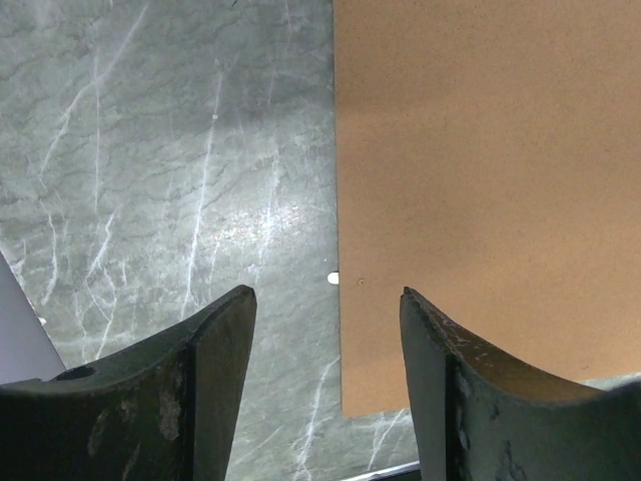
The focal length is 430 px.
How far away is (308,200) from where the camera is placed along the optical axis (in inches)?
9.51

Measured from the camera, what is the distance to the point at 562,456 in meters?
0.04

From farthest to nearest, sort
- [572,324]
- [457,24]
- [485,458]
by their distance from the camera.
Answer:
[572,324] > [457,24] > [485,458]

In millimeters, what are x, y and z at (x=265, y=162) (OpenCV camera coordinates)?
(-28, -41, 229)

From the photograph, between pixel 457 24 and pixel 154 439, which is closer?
pixel 154 439

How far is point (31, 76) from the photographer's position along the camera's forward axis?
200mm

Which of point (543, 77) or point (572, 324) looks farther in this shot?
point (572, 324)

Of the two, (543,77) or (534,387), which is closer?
(534,387)

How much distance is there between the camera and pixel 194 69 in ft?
0.68

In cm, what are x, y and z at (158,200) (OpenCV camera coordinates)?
(-8.4, -2.1, 23.1)

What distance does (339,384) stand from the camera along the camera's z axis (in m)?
0.30

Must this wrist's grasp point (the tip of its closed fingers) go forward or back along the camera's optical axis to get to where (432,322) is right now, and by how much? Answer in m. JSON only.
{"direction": "back", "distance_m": 0.044}

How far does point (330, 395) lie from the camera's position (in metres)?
0.31

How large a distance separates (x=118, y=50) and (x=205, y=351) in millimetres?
164

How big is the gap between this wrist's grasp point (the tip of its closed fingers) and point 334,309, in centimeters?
12.9

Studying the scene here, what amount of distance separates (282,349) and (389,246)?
9.7 centimetres

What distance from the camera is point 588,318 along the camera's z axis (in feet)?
1.01

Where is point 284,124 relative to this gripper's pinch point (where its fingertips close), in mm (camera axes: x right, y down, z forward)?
(-20, -77, 72)

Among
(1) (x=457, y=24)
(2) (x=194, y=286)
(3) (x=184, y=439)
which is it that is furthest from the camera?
(2) (x=194, y=286)

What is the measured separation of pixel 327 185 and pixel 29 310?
18.1 centimetres

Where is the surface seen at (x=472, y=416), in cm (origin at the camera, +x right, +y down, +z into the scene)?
(2.4, 2.8, 6.7)

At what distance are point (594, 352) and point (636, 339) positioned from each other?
1.41 inches

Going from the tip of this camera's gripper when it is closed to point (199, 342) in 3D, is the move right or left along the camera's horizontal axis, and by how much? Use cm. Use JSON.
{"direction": "left", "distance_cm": 2.8}

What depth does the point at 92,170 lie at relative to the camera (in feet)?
0.72

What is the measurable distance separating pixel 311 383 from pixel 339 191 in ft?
0.46

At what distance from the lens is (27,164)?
0.22 metres
